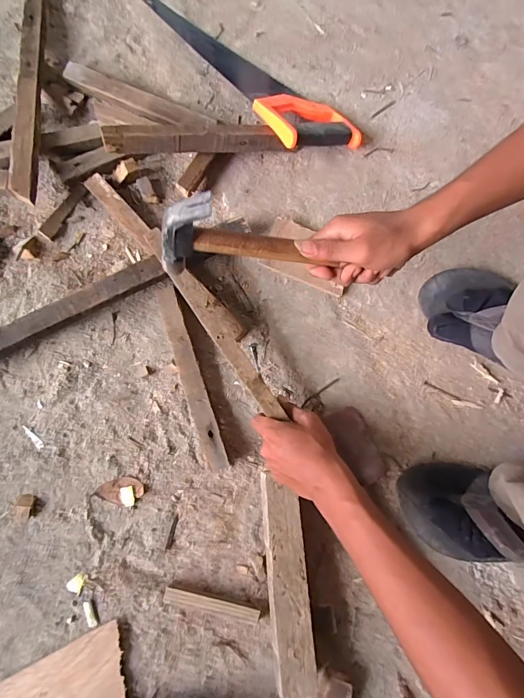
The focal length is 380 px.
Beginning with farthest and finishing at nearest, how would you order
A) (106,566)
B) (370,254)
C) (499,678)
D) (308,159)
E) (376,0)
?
1. (376,0)
2. (308,159)
3. (106,566)
4. (370,254)
5. (499,678)

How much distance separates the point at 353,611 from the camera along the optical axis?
0.473m

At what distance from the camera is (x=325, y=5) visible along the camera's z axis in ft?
2.146

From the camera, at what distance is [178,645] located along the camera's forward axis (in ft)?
1.518

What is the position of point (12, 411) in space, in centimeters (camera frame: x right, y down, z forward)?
(-34.7, 8.7, 52.6)

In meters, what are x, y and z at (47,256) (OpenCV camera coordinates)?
(-0.326, -0.141, 0.574)

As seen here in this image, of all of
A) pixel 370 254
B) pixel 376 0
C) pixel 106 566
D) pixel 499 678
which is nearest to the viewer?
pixel 499 678

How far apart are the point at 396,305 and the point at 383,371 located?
3.94 inches

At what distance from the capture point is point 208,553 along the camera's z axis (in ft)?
1.617

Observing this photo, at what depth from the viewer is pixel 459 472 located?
1.557 feet

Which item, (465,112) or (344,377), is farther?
(465,112)

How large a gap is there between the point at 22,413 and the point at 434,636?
0.535m

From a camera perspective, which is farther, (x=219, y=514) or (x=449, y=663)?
(x=219, y=514)

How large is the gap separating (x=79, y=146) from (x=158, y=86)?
17.0cm

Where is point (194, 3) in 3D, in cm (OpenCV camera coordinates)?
(-11.7, -59.8, 65.4)

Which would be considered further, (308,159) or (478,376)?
(308,159)

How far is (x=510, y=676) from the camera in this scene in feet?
0.830

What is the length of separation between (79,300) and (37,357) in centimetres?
11.3

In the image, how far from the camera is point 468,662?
25.9 cm

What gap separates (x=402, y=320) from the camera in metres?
0.541

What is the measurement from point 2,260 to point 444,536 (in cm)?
72.2

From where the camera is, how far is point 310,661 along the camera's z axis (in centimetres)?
42.7

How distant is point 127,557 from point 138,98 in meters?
0.671
